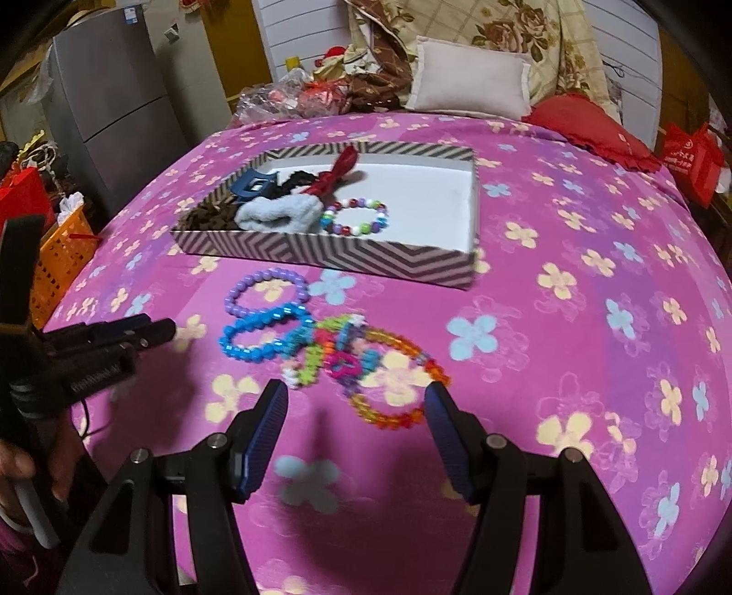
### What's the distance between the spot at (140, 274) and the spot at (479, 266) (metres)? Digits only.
0.415

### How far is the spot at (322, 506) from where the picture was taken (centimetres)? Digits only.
12.5

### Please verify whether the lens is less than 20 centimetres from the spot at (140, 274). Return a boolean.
False

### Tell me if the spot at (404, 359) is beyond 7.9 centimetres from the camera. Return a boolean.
True

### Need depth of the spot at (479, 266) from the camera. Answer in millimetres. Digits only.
215

